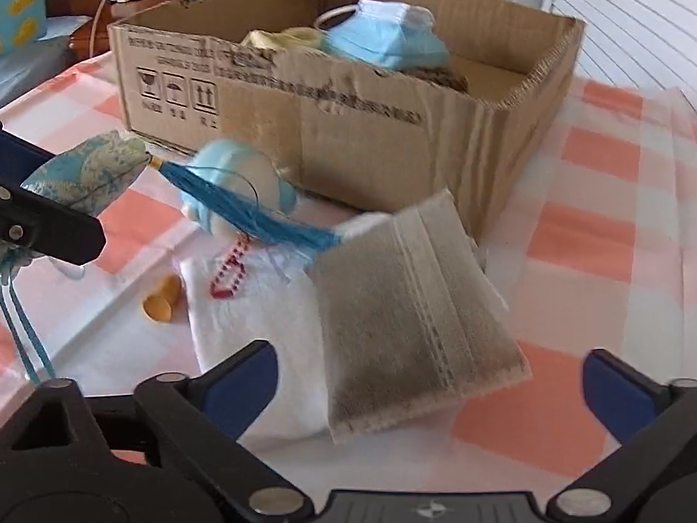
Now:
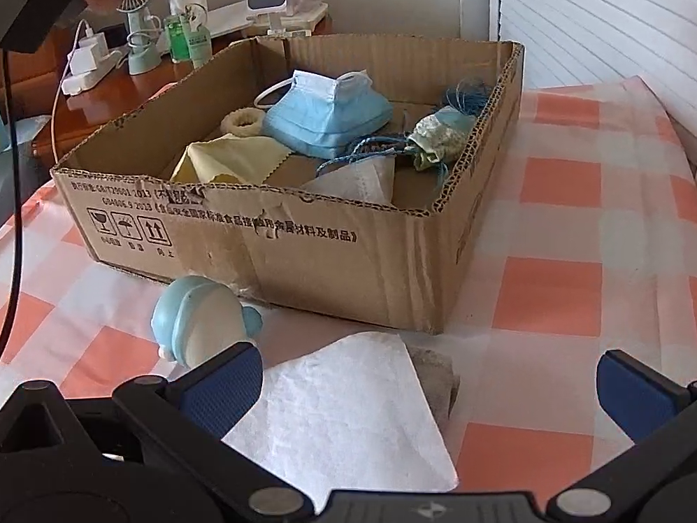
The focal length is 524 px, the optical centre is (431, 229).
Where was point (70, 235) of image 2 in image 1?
[104, 104]
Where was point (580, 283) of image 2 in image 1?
[615, 236]
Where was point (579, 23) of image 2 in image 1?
[630, 33]
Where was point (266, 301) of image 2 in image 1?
[302, 186]
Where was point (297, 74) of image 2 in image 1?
[363, 2]
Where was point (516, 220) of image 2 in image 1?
[557, 172]
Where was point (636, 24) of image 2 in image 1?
[688, 39]
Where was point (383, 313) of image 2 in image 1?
hidden
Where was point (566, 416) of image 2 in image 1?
[592, 345]
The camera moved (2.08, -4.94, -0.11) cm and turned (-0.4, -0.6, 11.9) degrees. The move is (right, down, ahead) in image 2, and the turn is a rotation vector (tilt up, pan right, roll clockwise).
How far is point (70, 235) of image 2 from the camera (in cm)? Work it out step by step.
Same point in image 1: (104, 104)
Lens distortion: too large to triangulate
Estimated depth ≈ 33.9 cm
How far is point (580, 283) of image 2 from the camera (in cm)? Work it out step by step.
Same point in image 1: (615, 236)
Lens distortion: too large to triangulate
Estimated depth ≈ 27.9 cm
